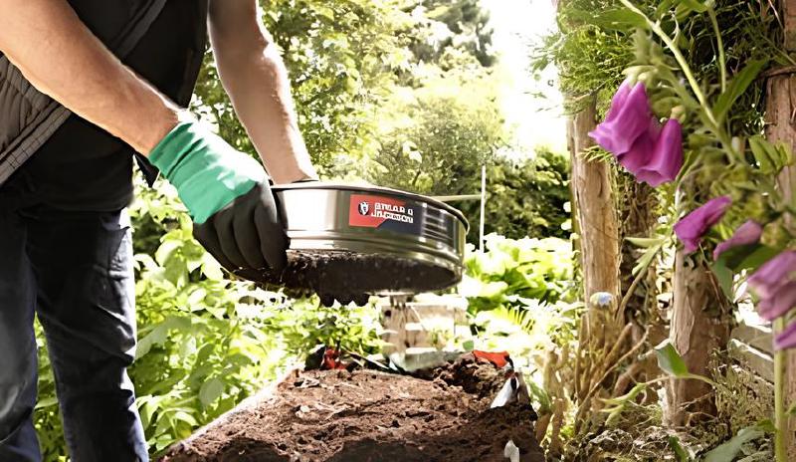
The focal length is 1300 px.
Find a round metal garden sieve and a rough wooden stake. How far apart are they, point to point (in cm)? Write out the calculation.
Round metal garden sieve: pixel (366, 242), depth ≈ 171.3 cm
Rough wooden stake: pixel (594, 250), depth ≈ 285.7 cm
Difference across the image ≈ 47.5 cm
Depth difference = 285.7 − 171.3 = 114.4 cm
Total distance = √(difference across the image² + depth difference²) = √(47.5² + 114.4²) = 123.9 cm
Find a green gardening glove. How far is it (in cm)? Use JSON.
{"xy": [225, 199], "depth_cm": 169.2}
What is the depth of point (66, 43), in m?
1.65
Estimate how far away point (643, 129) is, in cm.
128.3
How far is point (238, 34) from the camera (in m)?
2.18
